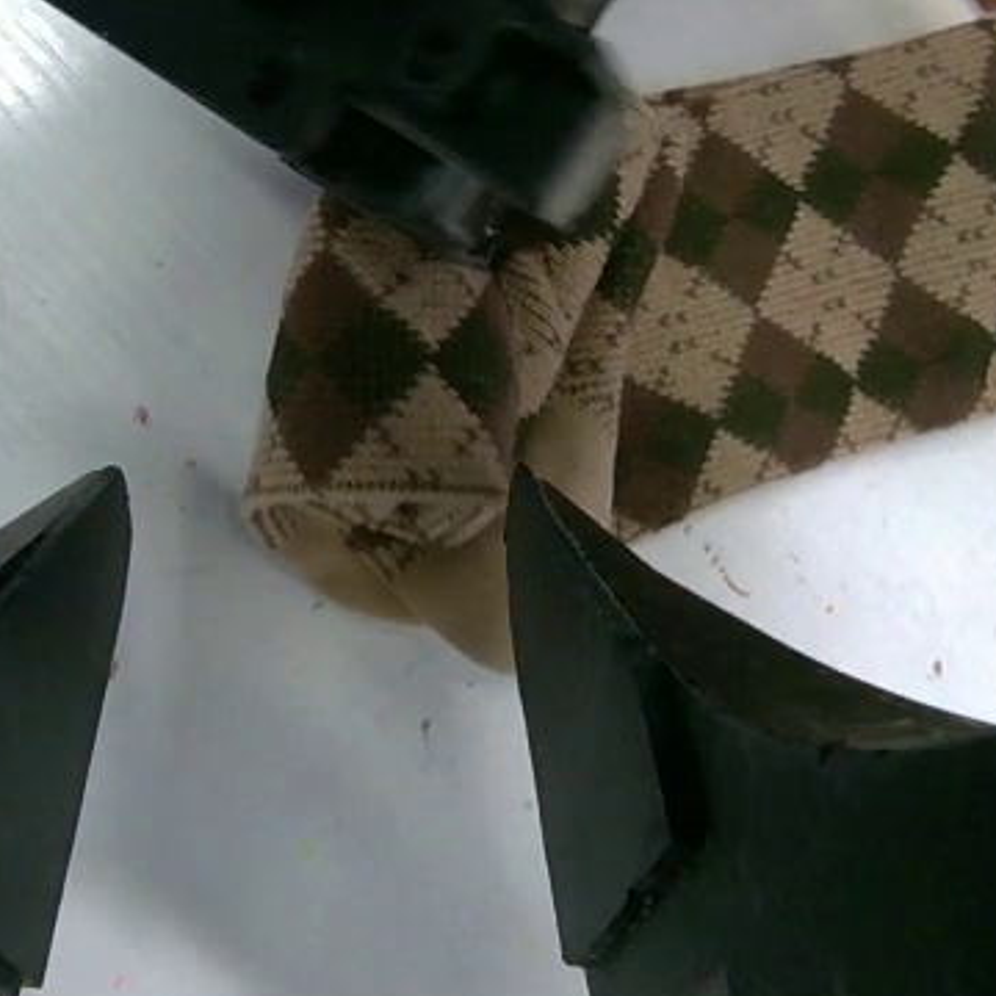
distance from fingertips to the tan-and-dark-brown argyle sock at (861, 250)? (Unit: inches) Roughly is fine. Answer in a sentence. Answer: Distance from the claw tips to the tan-and-dark-brown argyle sock at (861, 250) is estimated at 5 in.
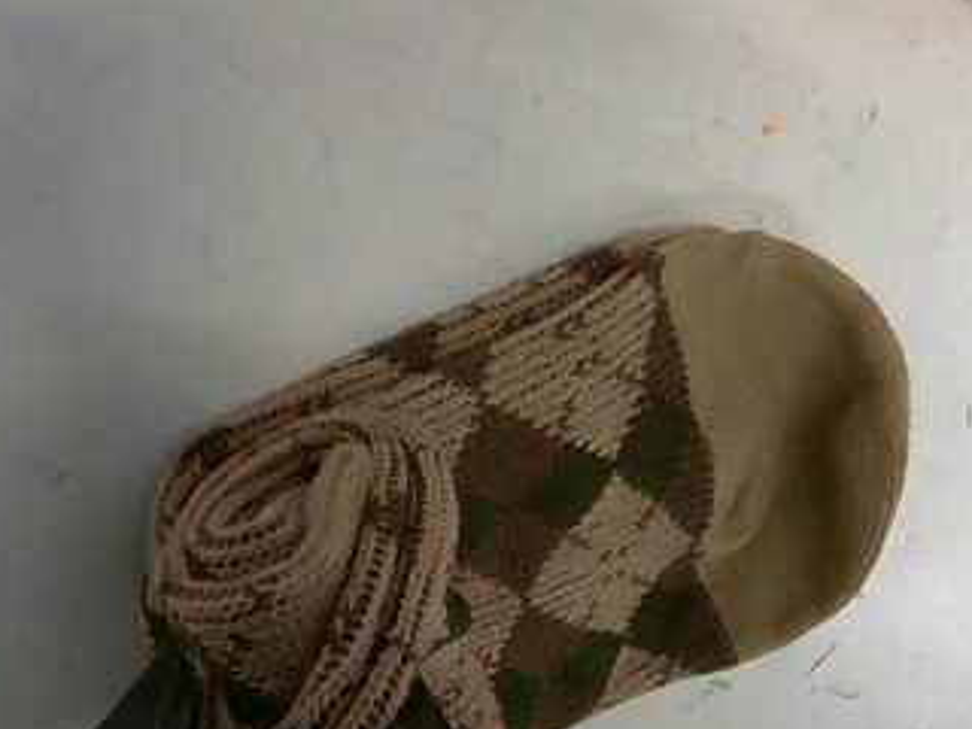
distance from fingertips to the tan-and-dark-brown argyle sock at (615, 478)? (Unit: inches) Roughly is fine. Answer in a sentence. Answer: Distance from the claw tips to the tan-and-dark-brown argyle sock at (615, 478) is estimated at 2 in.
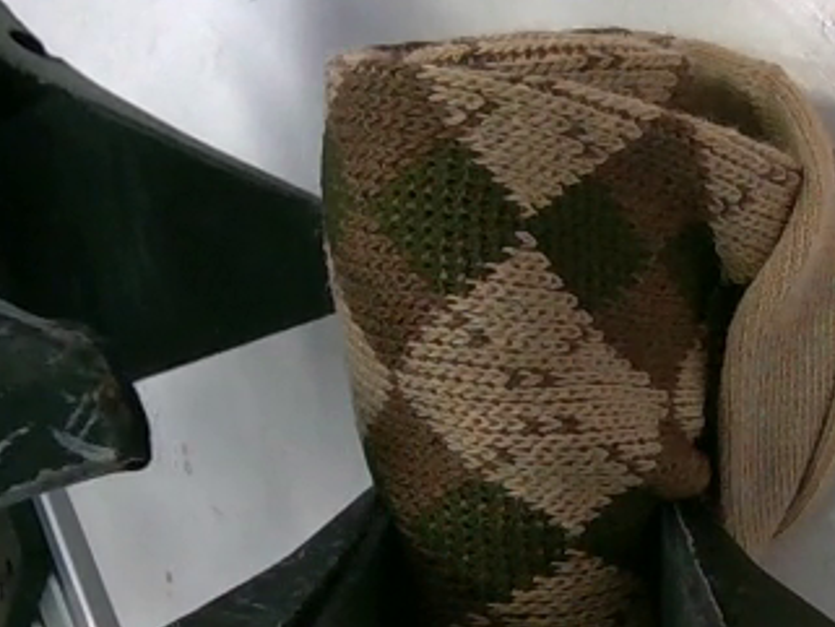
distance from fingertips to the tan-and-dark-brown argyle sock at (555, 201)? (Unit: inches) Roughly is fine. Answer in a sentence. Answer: Distance from the claw tips to the tan-and-dark-brown argyle sock at (555, 201) is estimated at 2 in.
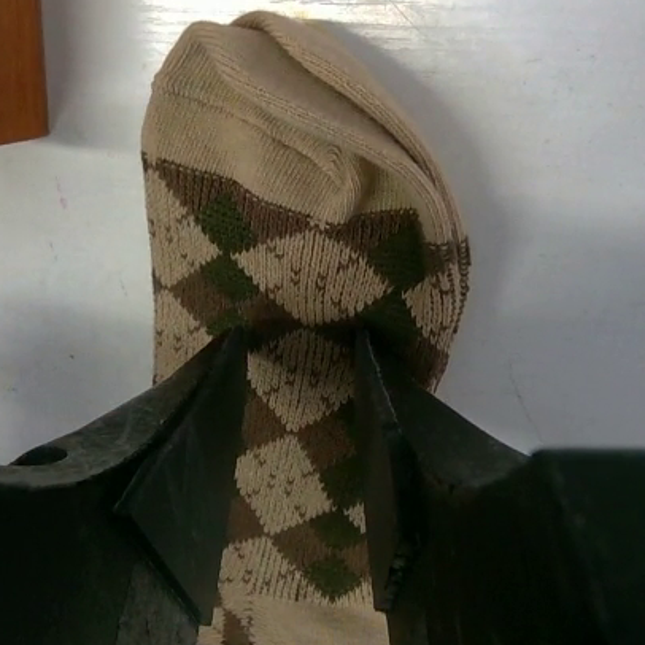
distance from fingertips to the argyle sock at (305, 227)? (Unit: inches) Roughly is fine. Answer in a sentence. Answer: Distance from the claw tips to the argyle sock at (305, 227) is estimated at 1 in.
